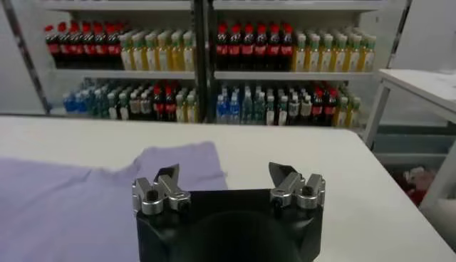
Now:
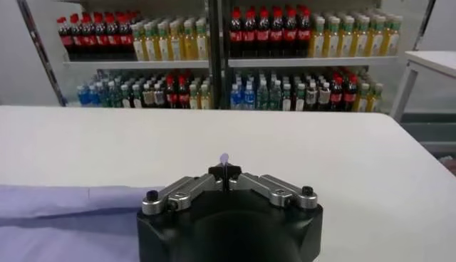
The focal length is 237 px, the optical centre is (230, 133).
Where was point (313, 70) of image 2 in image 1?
[296, 82]
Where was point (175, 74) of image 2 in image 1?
[162, 84]
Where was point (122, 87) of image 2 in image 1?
[109, 96]
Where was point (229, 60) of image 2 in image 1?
[215, 72]
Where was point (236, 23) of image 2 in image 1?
[222, 37]
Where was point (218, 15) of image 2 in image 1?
[204, 28]
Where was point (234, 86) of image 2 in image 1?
[219, 97]
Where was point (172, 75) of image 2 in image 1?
[159, 84]
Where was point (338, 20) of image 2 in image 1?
[318, 37]
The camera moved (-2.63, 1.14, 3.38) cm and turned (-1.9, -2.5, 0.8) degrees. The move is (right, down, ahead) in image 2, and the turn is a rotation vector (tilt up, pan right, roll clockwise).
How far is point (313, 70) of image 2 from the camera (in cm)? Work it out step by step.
Match in image 1: (296, 82)
Lens distortion: small
Without the rotation = (296, 82) rotated by (1.9, 2.5, -0.8) degrees = (307, 72)
Shift in x = 307 − 313 = -6 px, too small to triangulate
Estimated depth ≈ 150.2 cm
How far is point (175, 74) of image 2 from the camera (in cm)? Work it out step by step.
Match in image 1: (162, 84)
Lens distortion: small
Without the rotation = (162, 84) rotated by (1.9, 2.5, -0.8) degrees = (172, 77)
Shift in x = 172 − 175 = -3 px, too small to triangulate
Estimated depth ≈ 150.9 cm
